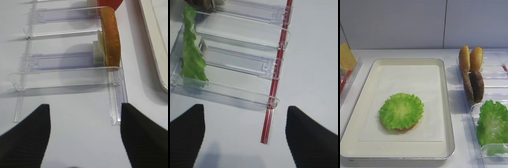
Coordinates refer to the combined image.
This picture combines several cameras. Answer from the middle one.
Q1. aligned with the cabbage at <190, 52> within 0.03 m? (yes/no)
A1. No

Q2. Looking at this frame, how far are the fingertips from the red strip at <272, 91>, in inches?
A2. 6.6

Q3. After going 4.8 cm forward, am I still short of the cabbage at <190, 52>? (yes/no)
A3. Yes

